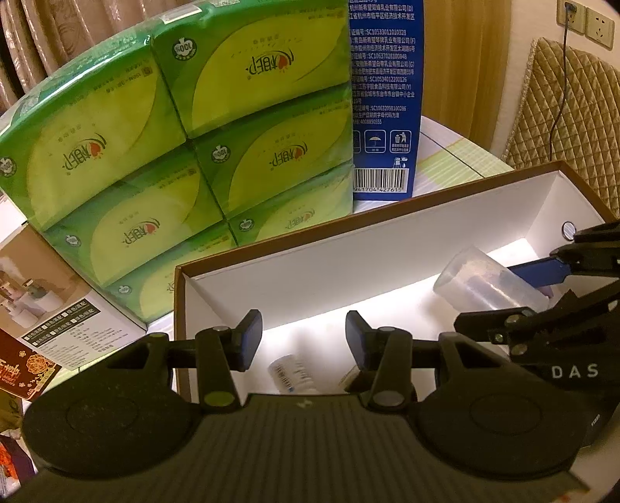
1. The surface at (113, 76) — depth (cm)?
That's 11.1cm.
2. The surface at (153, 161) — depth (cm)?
That's 16.4cm.
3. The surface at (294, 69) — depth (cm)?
That's 16.9cm.
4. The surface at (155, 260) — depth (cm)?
That's 22.1cm.
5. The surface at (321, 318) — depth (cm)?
That's 25.2cm.
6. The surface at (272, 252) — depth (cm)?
That's 17.5cm.
